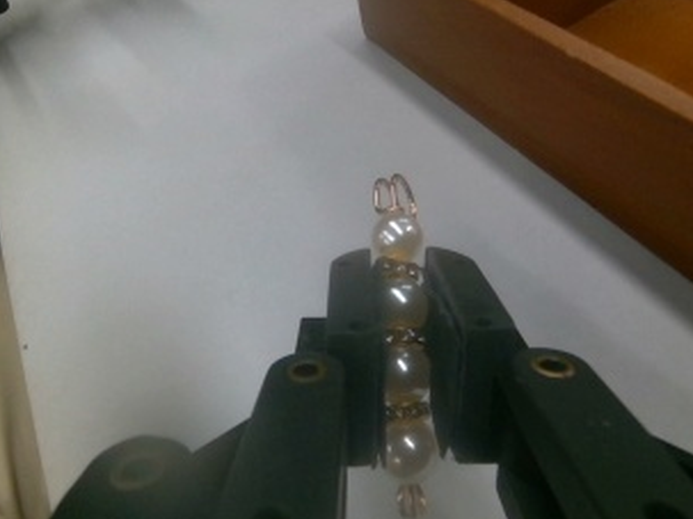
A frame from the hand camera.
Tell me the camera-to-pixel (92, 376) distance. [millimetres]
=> 172 millimetres.
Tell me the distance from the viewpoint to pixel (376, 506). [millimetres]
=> 127 millimetres.
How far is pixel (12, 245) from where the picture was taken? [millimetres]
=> 217 millimetres.
